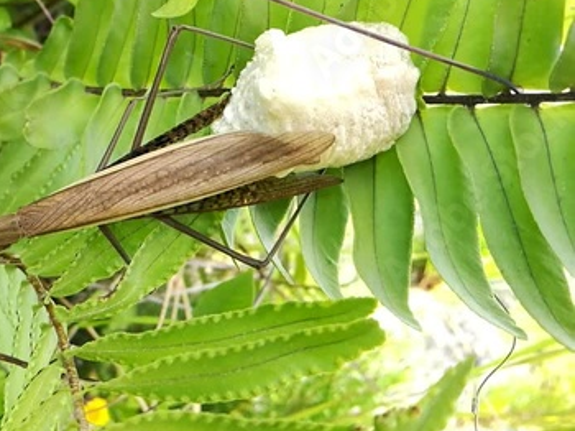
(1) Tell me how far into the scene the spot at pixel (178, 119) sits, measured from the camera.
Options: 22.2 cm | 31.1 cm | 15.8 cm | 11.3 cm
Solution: 22.2 cm
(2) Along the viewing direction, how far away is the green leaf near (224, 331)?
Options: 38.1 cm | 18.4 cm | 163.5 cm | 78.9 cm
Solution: 18.4 cm
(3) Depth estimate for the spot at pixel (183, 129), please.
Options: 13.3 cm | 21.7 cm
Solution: 21.7 cm
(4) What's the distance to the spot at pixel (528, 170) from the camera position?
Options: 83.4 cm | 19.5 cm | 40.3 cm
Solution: 19.5 cm
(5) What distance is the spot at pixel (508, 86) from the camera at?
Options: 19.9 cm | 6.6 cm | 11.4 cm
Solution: 19.9 cm
